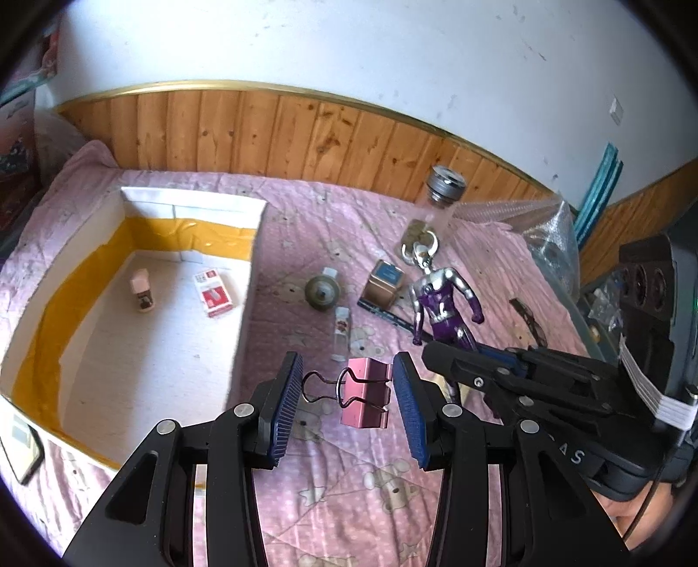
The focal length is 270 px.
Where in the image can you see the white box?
(251,279)

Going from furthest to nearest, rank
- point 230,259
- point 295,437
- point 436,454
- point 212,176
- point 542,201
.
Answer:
point 542,201, point 212,176, point 230,259, point 295,437, point 436,454

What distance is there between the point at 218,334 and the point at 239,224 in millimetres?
141

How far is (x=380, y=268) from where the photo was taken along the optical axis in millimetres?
393

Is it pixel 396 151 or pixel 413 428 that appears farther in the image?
pixel 396 151

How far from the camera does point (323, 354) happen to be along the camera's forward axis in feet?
1.06

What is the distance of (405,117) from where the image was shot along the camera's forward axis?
0.53 meters

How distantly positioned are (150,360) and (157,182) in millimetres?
460

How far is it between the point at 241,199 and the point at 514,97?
2.449 feet

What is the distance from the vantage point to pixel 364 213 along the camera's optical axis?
592 mm

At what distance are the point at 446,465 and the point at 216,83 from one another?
0.68 m

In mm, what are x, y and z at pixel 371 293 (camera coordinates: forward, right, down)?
(396, 39, 5)

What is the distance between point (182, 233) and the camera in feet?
1.04

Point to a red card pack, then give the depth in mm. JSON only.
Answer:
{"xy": [215, 293], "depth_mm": 317}

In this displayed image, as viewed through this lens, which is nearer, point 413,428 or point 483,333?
point 413,428

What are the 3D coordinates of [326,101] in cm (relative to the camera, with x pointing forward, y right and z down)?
(48.7, -4.1, -41.5)

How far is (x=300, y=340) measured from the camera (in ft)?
1.08

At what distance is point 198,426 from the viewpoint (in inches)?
2.79

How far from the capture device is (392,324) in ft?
1.28
